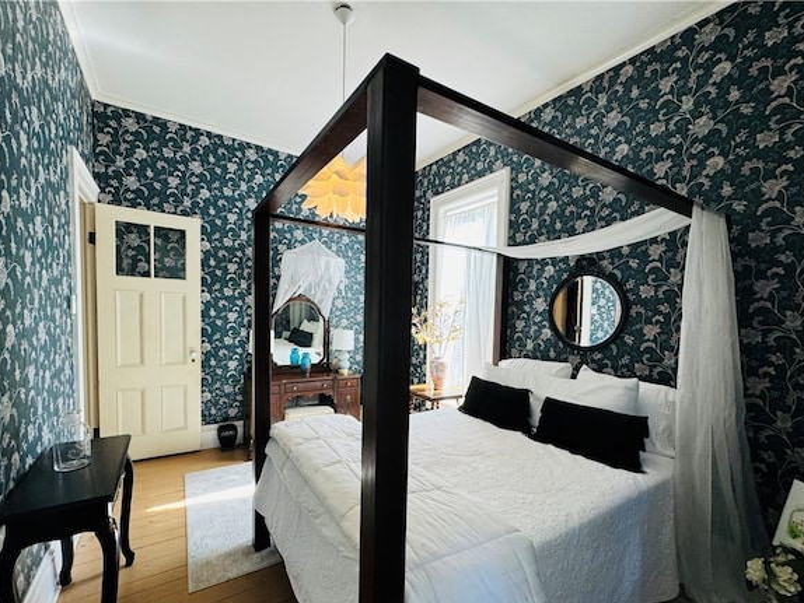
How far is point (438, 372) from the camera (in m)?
3.61
